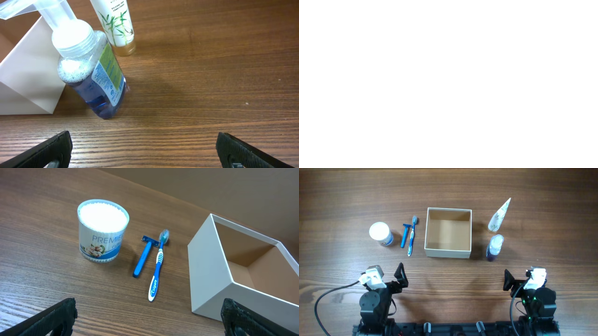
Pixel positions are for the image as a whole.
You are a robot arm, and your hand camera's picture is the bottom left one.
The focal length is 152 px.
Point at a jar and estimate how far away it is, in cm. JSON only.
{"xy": [103, 231], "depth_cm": 22.2}
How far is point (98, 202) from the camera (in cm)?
25.8
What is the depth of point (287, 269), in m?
0.309
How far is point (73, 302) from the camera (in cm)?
9.3
